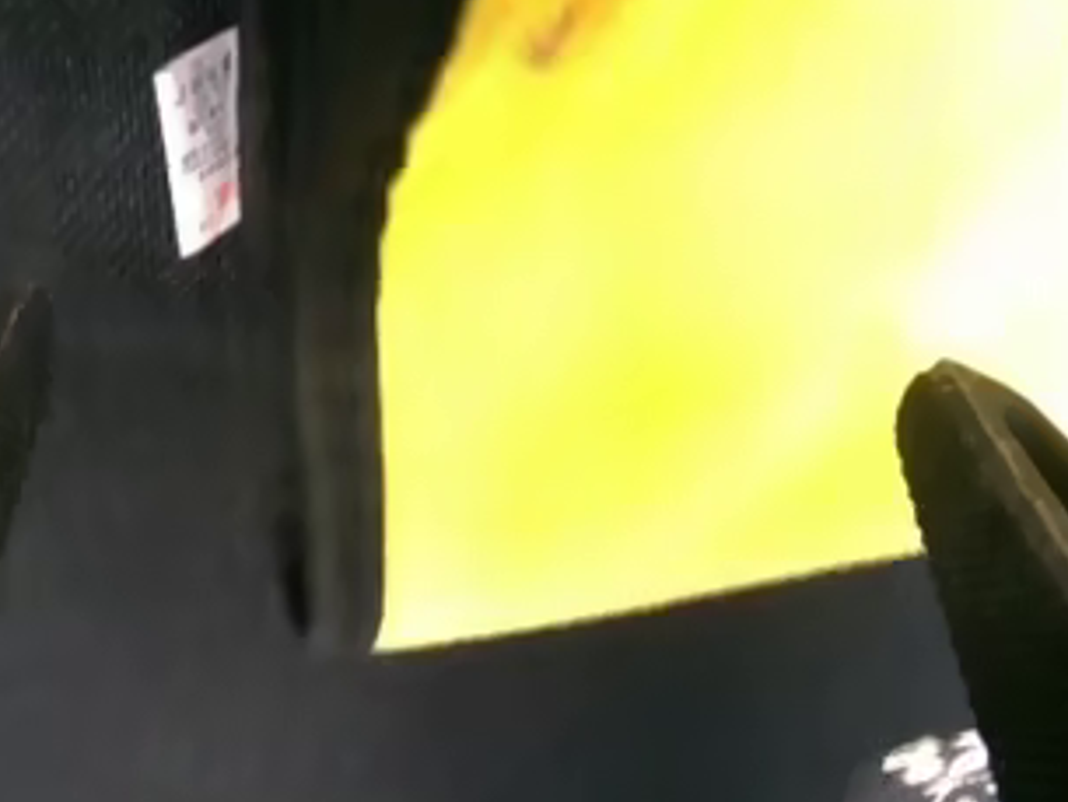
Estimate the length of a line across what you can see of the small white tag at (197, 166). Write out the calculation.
Real span ≈ 2.6 cm
Edge pixels: (195, 51), (200, 251)
Span in pixels = sqrt((200 - 195)^2 + (251 - 51)^2) = 200 px
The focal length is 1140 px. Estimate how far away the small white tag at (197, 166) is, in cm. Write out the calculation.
Distance from the camera = focal length * real span / span in pixels = 1140 * 2.6 / 200 = 14.8 cm
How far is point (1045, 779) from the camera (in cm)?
9.1
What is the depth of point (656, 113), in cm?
15.7
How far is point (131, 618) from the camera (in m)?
0.179
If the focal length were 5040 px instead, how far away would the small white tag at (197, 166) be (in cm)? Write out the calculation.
Distance from the camera = focal length * real span / span in pixels = 5040 * 2.6 / 200 = 65.5 cm
